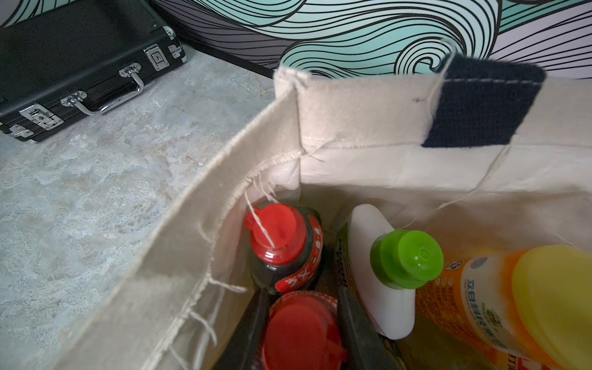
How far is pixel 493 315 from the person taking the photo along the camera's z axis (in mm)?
120

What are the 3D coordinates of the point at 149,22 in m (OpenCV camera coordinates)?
(-0.284, -0.279, 0.385)

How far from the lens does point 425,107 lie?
0.092 meters

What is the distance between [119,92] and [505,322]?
0.573 m

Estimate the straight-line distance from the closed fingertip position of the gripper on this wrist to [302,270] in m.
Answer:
0.014

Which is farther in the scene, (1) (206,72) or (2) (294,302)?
(1) (206,72)

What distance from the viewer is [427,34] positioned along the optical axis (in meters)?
0.300

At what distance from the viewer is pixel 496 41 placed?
0.272 meters

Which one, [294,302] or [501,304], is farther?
[501,304]

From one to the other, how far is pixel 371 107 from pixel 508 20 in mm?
316

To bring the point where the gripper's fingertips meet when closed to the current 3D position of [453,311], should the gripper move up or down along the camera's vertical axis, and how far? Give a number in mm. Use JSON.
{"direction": "down", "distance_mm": 36}

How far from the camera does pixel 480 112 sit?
0.093 metres

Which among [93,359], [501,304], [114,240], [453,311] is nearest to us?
[93,359]

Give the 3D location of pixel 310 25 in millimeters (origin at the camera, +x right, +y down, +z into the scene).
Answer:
(15, -256, 362)

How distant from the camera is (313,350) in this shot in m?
0.065

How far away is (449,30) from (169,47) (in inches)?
18.59

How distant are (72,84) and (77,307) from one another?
12.55 inches

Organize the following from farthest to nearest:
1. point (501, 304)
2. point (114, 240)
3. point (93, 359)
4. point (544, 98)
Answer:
point (114, 240) → point (501, 304) → point (544, 98) → point (93, 359)

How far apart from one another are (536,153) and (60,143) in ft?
1.934

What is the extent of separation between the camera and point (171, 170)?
339 millimetres

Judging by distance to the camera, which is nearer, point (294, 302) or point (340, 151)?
point (294, 302)

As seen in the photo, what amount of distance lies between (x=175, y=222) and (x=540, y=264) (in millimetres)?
164

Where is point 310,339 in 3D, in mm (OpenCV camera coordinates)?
(3, 47, 67)

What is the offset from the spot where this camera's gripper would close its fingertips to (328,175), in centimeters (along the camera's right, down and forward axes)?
(1.6, -5.5, 2.7)

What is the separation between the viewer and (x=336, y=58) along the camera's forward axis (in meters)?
0.385

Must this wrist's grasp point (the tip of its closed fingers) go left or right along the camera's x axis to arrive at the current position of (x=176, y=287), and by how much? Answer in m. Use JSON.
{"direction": "left", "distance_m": 0.049}

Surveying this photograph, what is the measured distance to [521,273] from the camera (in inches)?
4.21
